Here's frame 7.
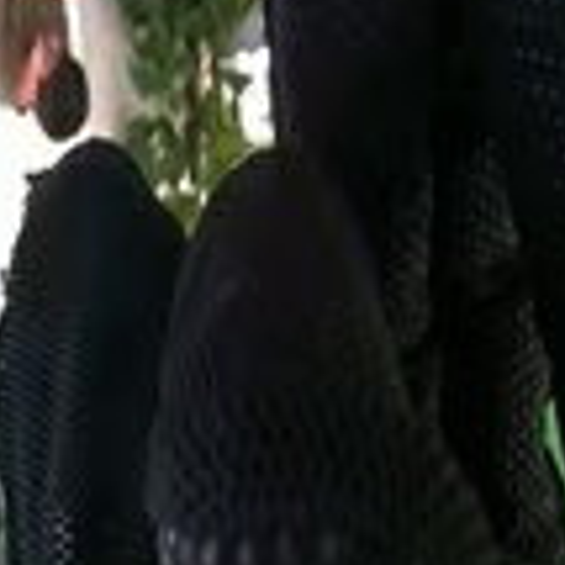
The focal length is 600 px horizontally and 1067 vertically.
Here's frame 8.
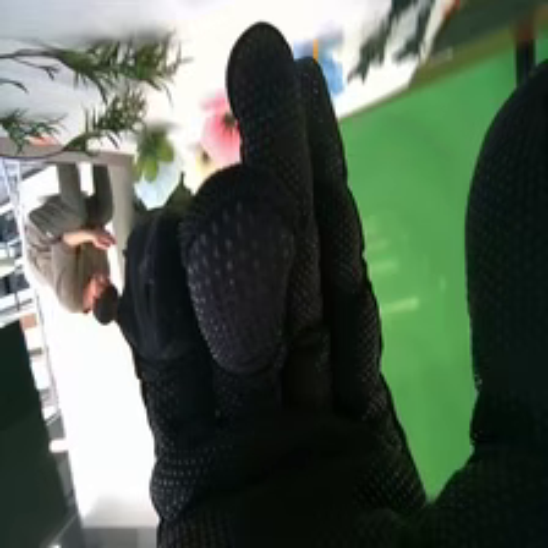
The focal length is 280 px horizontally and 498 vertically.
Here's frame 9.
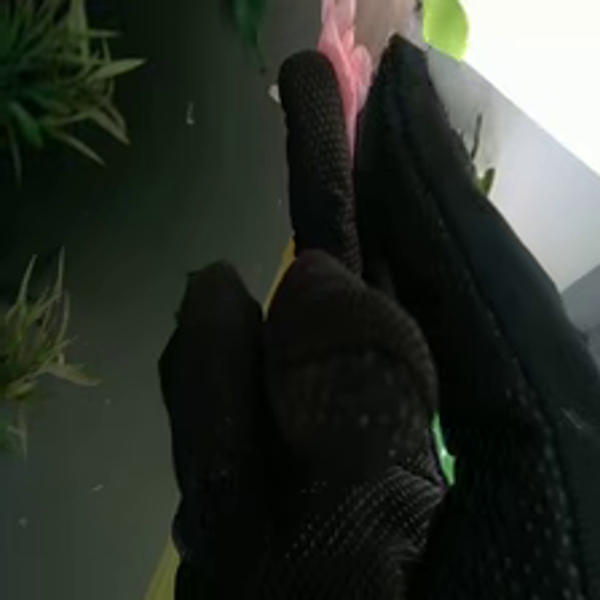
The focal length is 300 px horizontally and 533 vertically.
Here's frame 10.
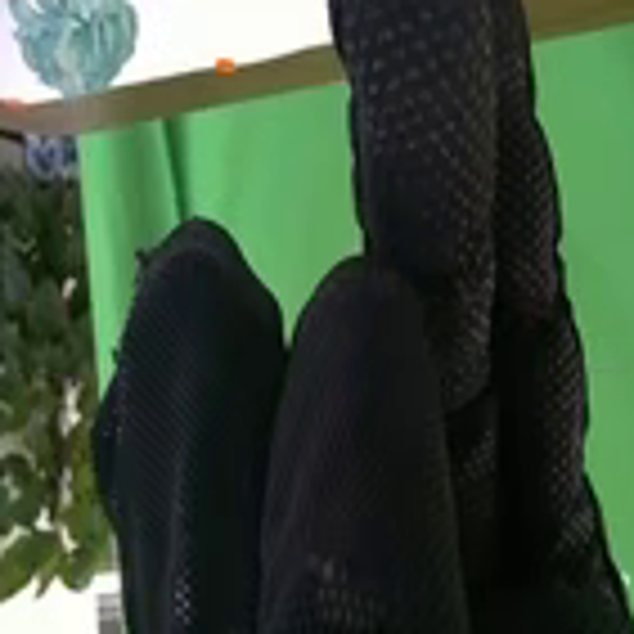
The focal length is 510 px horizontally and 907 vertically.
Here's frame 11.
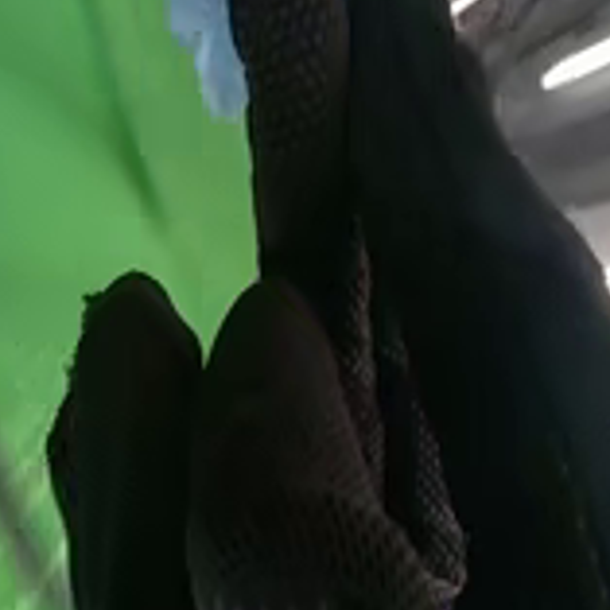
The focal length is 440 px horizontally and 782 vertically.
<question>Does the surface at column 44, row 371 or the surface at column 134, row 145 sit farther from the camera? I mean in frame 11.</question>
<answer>The surface at column 134, row 145</answer>
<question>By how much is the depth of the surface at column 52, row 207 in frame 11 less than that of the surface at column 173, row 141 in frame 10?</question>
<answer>0.26 m</answer>
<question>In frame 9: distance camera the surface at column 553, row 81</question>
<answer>~2.50 m</answer>
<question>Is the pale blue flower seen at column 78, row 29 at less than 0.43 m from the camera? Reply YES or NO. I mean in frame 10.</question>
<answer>YES</answer>
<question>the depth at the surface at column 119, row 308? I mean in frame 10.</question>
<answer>~1.29 m</answer>
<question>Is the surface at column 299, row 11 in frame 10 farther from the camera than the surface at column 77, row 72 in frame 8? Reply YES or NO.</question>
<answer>YES</answer>
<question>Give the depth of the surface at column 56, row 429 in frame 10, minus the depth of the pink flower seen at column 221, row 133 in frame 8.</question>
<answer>2.40 m</answer>
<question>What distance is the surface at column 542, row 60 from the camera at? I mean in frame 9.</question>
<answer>~2.47 m</answer>
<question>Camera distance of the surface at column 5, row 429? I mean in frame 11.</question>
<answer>~0.97 m</answer>
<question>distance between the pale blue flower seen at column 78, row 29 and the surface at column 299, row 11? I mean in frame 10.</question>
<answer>~0.10 m</answer>
